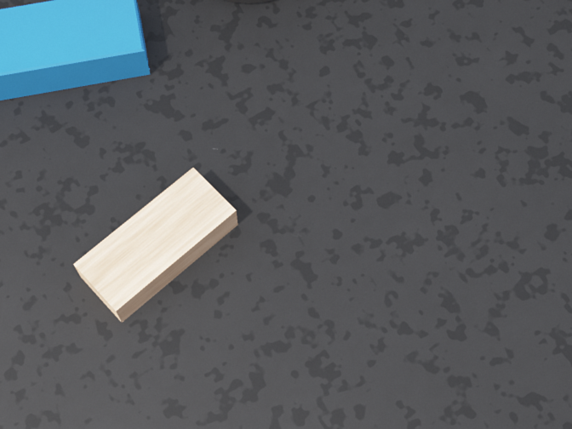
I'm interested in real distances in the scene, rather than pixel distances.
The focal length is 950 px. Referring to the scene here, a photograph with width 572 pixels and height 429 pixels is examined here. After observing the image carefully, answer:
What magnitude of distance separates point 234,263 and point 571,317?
0.18 m

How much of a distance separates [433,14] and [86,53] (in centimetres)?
20.9

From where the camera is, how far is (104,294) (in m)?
0.49

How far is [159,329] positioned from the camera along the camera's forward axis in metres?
0.50

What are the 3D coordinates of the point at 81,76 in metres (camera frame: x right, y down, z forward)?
(-0.118, -0.080, 0.549)

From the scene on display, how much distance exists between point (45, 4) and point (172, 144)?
0.11 m

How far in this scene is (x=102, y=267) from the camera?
1.618 feet

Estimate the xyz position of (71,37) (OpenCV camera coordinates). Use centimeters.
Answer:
(-12.2, -10.1, 54.2)

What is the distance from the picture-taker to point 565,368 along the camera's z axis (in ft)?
1.61

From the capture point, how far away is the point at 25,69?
534 millimetres

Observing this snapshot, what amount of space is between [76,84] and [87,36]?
31 millimetres

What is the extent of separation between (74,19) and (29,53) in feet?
0.11

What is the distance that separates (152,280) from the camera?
491 mm

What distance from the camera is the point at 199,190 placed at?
1.677 feet

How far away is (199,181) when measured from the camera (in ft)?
1.68

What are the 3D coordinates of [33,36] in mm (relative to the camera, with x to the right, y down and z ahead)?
(-144, -102, 542)

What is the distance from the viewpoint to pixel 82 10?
549 millimetres

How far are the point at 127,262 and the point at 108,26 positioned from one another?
0.469 ft
